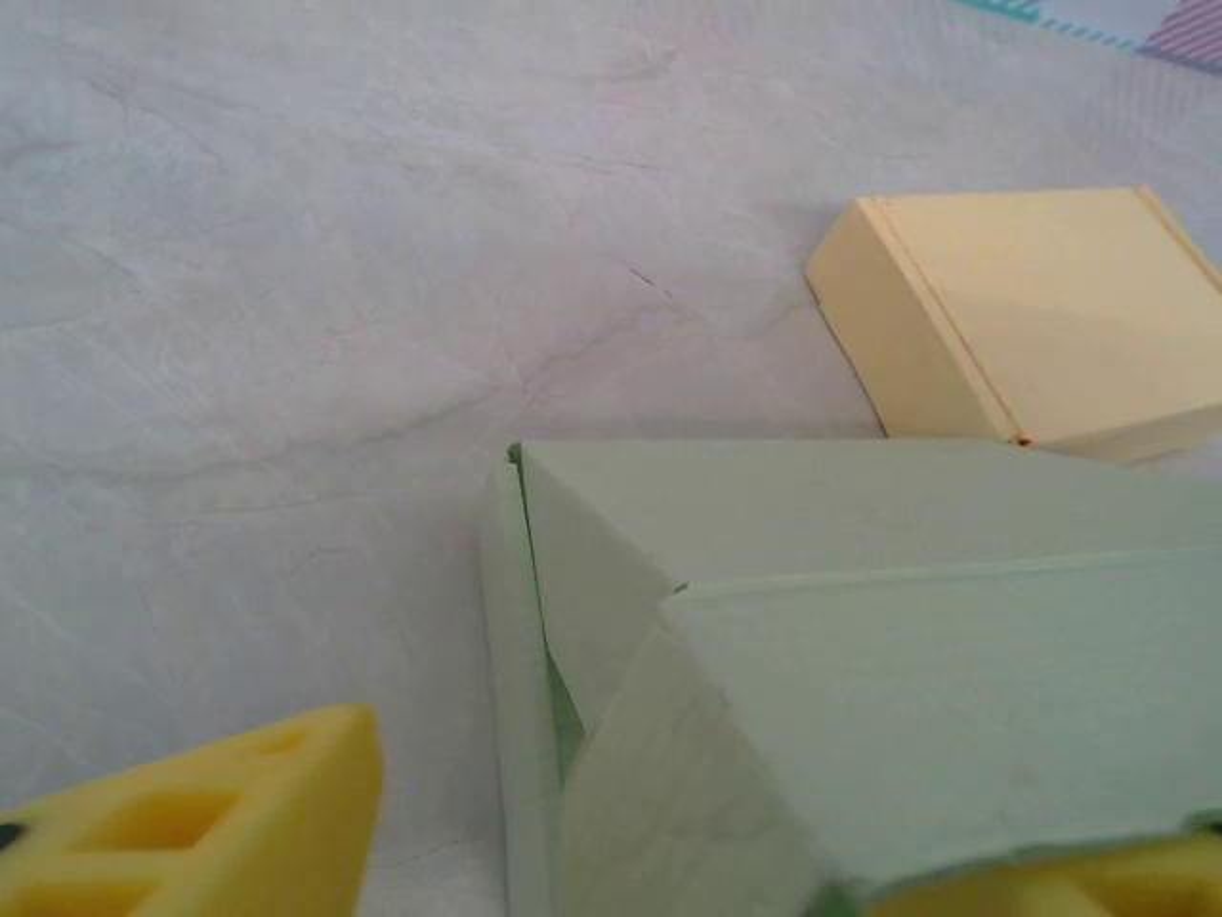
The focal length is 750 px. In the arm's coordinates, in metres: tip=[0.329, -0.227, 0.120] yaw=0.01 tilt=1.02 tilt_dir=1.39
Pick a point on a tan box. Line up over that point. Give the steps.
Tan box: at (1051, 319)
Spot straight below the gripper: (606, 744)
Error right in the image ≈ 0.174 m
Error up in the image ≈ 0.150 m
Image right, in the arm's axes = (cos(yaw), sin(yaw)) = (cos(0.01), sin(0.01)) = (1.000, 0.010)
Image up, in the arm's axes = (-sin(yaw), cos(yaw)) = (-0.010, 1.000)
Move = error right · image right + error up · image up = 0.174 · (1.000, 0.010) + 0.150 · (-0.010, 1.000) = (0.172, 0.152) m
New position = tip + move = (0.329, -0.227) + (0.172, 0.152) = (0.501, -0.075) m
Distance to move = √(0.172² + 0.152²) = 0.230 m
Lined up before the move (within 0.02 m)? 0.230 ≥ 0.02, so no
